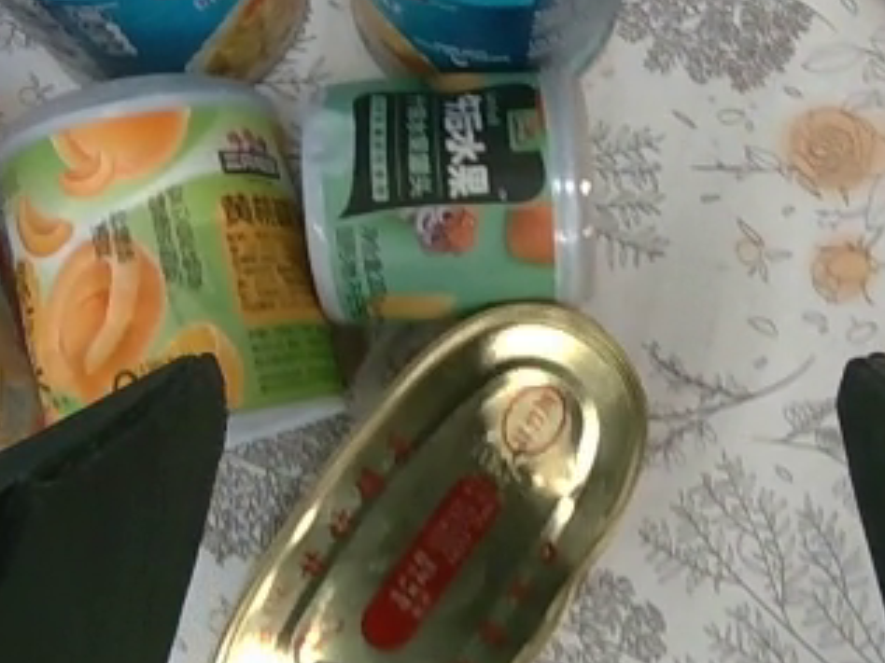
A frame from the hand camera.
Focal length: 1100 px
At what distance from the camera does the green can seen at 446,188 appear, in cm?
Answer:
26.9 centimetres
Is the green can seen at 446,188's width bigger than 17 centimetres? (Y/N)
Answer:
N
